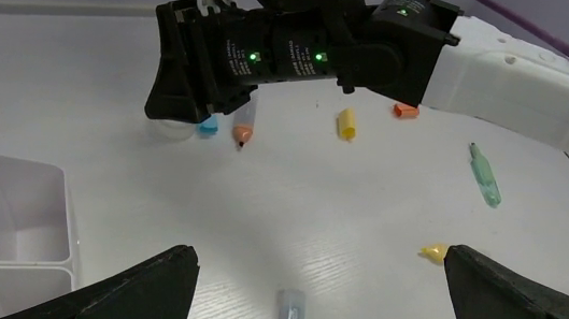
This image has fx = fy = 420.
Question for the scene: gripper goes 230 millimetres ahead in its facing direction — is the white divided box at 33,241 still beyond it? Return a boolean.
False
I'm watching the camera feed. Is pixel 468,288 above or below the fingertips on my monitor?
Pixel 468,288 appears below the fingertips in the picture.
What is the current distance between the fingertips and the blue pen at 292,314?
It measures 28.0 centimetres.
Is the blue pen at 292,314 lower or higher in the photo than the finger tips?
The blue pen at 292,314 is lower in the photo.
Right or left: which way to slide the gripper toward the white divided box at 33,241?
left
